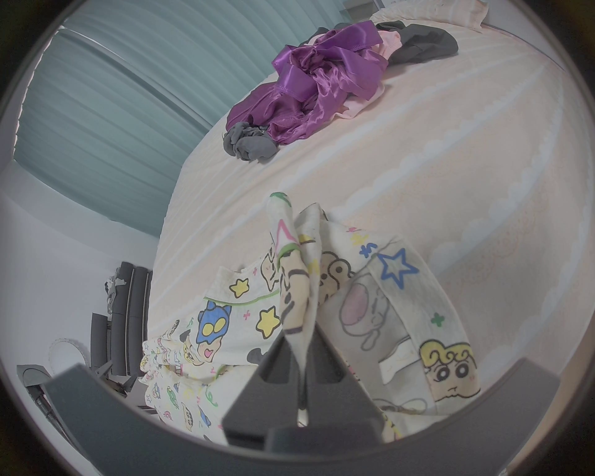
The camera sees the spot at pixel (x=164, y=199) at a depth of 145.2 cm.
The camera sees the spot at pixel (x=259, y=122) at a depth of 26.5 cm.
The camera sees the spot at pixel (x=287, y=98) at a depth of 19.2 cm.
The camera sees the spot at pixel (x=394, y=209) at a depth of 11.1 cm.
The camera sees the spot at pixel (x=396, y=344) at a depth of 7.9 cm.
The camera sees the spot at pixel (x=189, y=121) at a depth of 99.3 cm.
